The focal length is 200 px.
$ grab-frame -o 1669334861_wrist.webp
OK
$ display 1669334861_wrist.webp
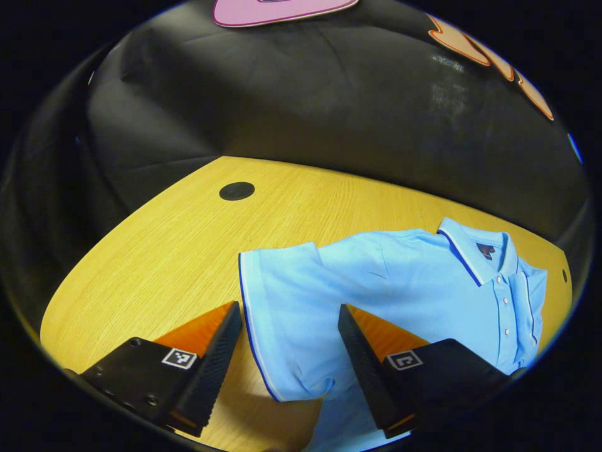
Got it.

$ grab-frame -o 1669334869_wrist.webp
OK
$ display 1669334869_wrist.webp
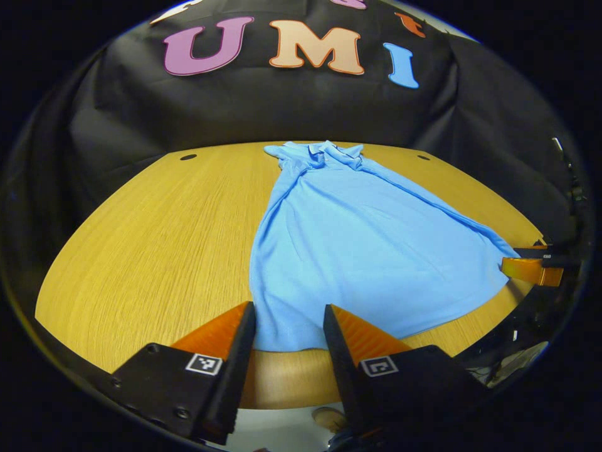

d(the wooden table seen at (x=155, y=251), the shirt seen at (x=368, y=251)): 24 cm.
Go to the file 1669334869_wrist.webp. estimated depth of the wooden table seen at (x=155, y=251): 18 cm.
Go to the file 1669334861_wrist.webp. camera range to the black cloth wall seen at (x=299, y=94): 23 cm.
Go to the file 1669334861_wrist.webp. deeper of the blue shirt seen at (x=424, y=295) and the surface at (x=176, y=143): The surface at (x=176, y=143).
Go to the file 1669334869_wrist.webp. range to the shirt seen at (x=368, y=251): 20 cm.
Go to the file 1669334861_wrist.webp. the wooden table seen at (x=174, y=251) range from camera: 17 cm.
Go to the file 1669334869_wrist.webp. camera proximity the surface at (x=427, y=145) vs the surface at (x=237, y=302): The surface at (x=237, y=302).
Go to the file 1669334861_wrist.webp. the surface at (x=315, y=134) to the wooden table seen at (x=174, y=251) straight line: 27 cm.
